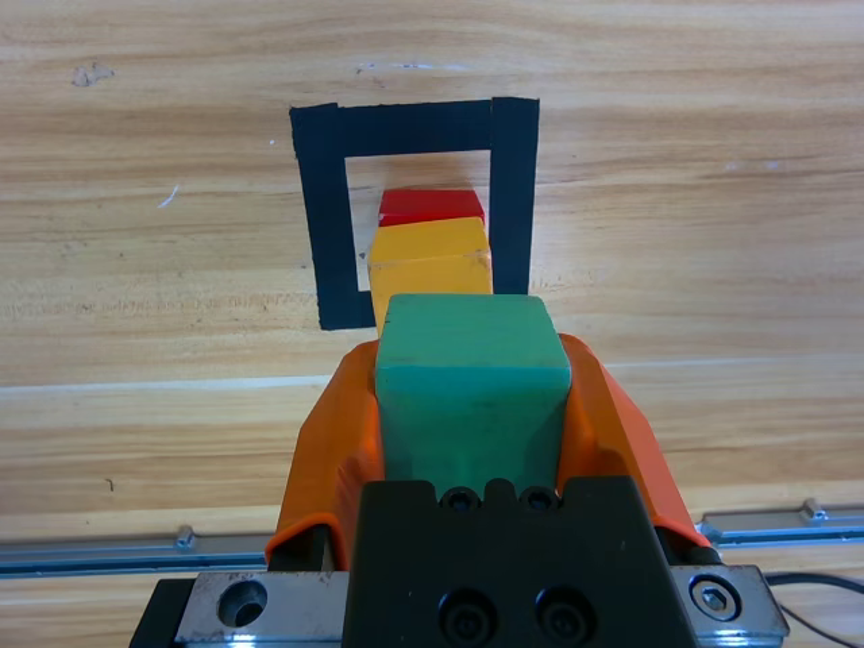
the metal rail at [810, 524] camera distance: 32.3 cm
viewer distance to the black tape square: 22.2 cm
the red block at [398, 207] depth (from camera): 20.9 cm
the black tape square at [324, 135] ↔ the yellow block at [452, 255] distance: 9.6 cm
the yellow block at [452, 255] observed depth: 16.5 cm
